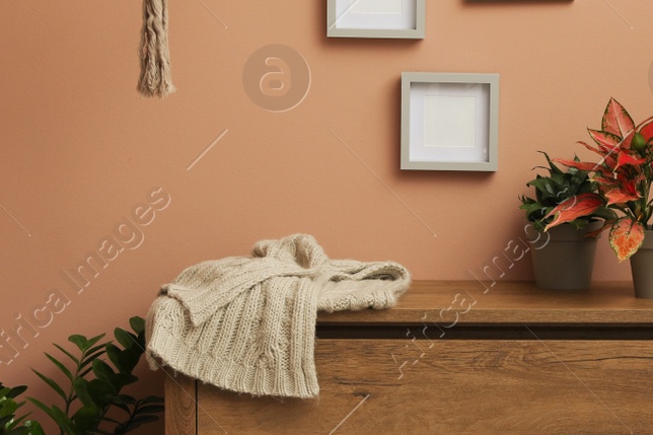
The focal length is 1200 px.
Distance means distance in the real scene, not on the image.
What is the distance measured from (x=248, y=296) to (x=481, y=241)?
1.88 ft

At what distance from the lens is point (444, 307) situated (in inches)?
79.1

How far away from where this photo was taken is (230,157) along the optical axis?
2.44 meters

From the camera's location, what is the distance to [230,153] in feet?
7.99

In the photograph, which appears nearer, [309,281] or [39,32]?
[309,281]

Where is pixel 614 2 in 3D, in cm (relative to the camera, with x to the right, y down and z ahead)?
(57, -42, 234)

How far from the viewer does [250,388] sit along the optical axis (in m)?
2.01

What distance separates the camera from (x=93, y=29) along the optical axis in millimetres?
2464

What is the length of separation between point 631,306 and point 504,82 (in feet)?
1.93

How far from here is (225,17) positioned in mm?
2426

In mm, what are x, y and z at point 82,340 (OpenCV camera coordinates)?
(-444, 228, 2279)

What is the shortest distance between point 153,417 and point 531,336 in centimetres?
75

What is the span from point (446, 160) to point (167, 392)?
0.72m

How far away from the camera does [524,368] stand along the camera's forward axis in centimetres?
199

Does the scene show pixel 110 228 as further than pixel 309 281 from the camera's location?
Yes

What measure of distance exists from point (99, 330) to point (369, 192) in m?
0.61

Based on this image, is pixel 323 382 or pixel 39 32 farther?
pixel 39 32

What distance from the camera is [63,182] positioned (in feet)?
8.13

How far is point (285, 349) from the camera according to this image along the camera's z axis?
1992 mm

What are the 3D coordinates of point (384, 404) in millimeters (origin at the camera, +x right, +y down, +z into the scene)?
(99, 315, 2015)

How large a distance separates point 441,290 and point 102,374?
24.9 inches
